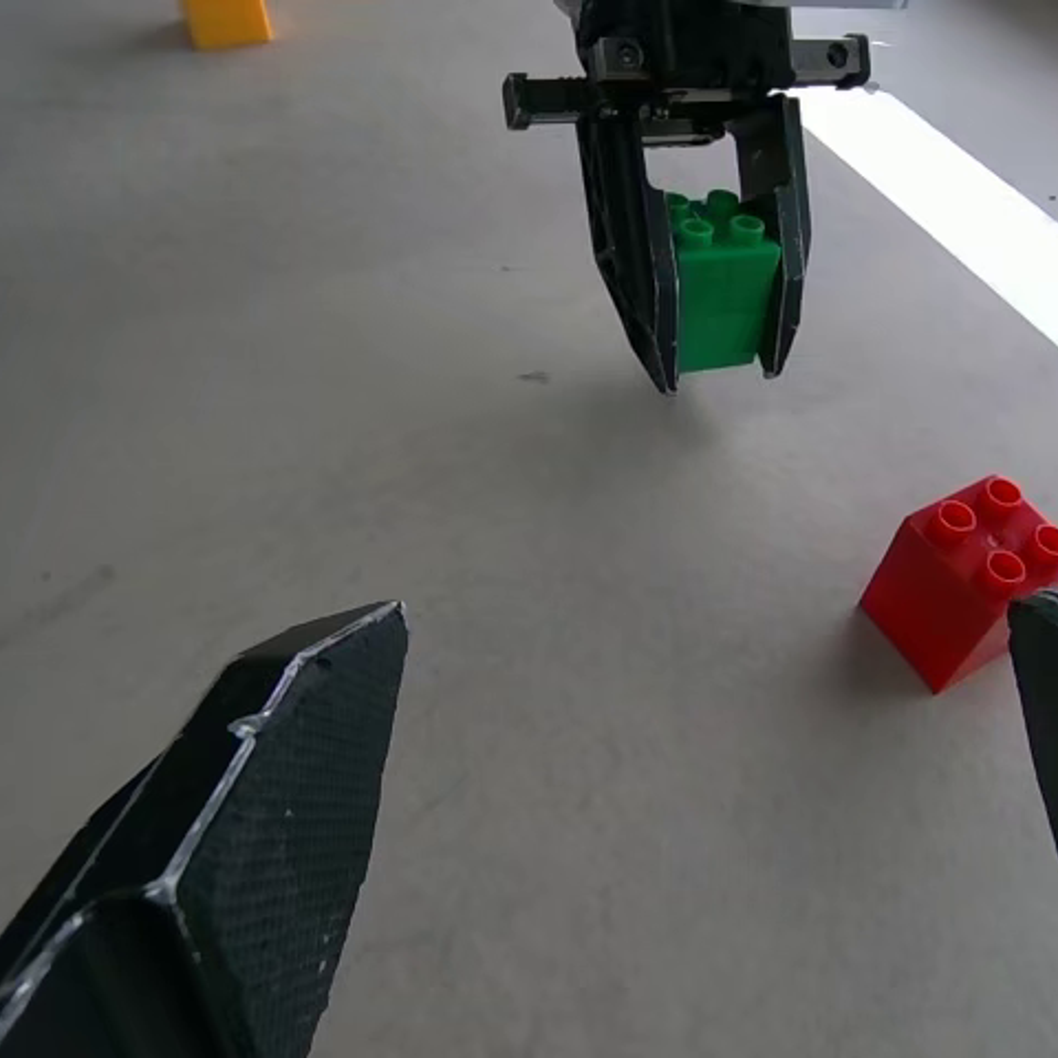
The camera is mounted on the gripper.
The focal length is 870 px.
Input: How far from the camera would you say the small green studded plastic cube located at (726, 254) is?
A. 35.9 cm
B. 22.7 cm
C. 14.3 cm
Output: B
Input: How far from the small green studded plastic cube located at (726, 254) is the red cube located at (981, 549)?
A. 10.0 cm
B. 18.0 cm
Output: A
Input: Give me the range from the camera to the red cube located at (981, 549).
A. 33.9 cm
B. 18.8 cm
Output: B
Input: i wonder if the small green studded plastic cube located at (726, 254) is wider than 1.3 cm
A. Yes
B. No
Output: A
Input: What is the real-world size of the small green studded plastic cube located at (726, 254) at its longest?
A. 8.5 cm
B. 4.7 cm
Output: B
